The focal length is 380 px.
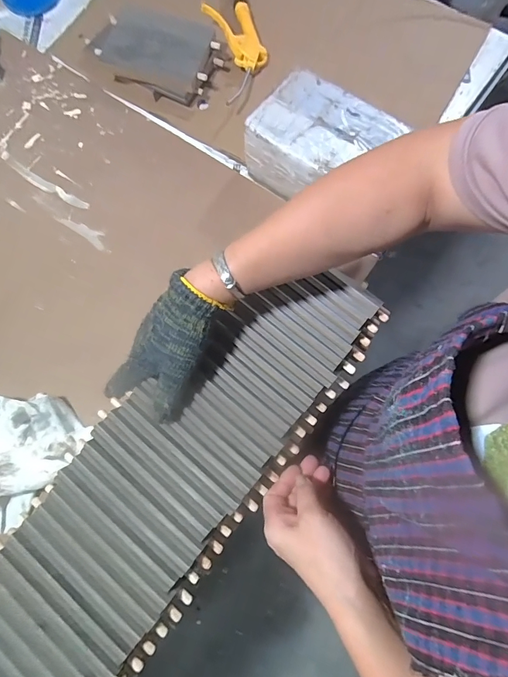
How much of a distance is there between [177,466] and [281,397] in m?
0.124

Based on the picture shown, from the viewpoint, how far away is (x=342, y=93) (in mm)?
506

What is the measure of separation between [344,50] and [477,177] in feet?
2.169

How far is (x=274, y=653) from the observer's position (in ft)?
3.801

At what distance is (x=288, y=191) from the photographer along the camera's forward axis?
1.790 ft

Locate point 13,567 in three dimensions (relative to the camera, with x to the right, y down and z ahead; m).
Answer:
(-0.224, 0.214, 0.347)

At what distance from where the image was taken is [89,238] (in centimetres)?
55.6

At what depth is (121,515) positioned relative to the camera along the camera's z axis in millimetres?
357

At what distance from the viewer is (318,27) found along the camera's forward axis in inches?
28.69

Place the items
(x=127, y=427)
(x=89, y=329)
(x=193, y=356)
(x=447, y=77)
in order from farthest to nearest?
(x=447, y=77) → (x=89, y=329) → (x=127, y=427) → (x=193, y=356)

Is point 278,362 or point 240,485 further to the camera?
point 278,362

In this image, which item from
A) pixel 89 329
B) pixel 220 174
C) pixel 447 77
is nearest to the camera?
pixel 89 329

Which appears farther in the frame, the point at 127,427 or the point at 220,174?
the point at 220,174

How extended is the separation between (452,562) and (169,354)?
0.838 feet

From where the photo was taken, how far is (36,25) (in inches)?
28.26

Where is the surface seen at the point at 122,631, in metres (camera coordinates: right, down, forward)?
(-0.117, 0.262, 0.328)

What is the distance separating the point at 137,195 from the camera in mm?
572

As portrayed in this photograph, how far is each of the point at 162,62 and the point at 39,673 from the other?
0.774m

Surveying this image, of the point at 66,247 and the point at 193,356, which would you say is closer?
the point at 193,356

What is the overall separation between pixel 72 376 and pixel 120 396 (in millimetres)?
130

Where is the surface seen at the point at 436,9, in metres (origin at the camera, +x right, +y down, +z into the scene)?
(0.324, -0.580, 0.686)

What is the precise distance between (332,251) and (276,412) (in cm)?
16.4

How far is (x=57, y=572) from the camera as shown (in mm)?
344
